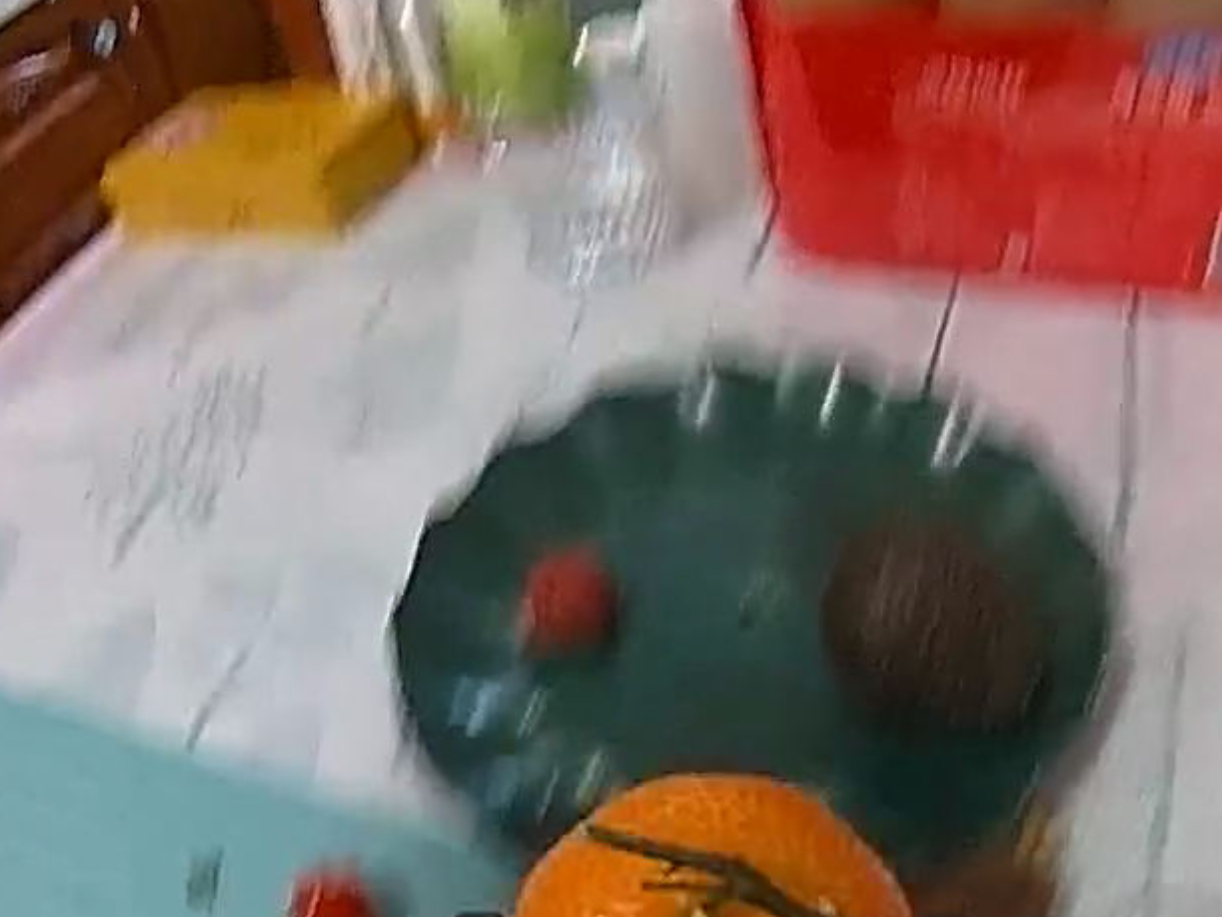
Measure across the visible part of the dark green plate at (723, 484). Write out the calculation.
Real size ≈ 24.0 cm
Opposite edges: (409, 584), (1109, 635)
Apparent size = √((1109 − 409)² + (635 − 584)²) = 702 px
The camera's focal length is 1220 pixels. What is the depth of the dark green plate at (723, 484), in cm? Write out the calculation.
Distance from the camera = focal length × real size / apparent size = 1220 × 24.0 / 702 = 41.7 cm
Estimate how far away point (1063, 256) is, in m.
0.514
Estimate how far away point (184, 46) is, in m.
1.581
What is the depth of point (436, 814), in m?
0.390
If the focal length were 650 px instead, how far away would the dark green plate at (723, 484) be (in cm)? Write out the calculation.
Distance from the camera = focal length × real size / apparent size = 650 × 24.0 / 702 = 22.2 cm
